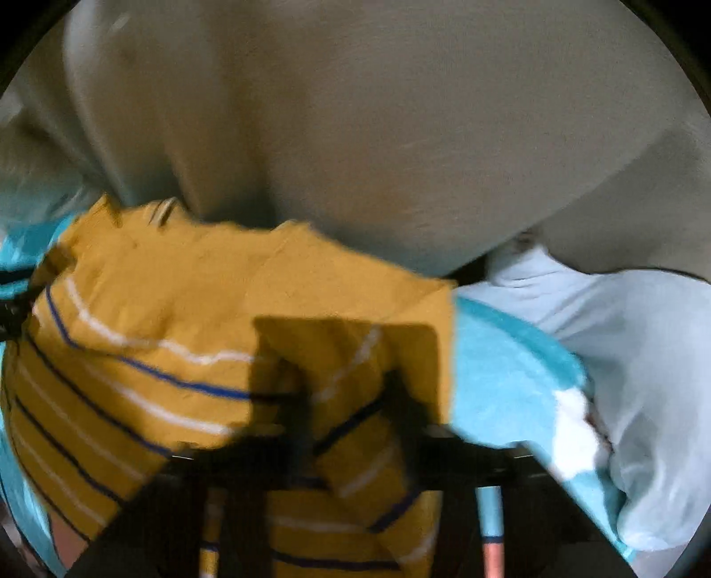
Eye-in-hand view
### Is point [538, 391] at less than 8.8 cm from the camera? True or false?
false

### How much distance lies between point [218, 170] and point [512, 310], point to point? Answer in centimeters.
roughly 22.7 cm

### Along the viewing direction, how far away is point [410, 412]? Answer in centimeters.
roughly 9.4 cm

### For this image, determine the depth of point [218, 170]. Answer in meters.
roughly 0.152 m

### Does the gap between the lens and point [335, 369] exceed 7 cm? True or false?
true

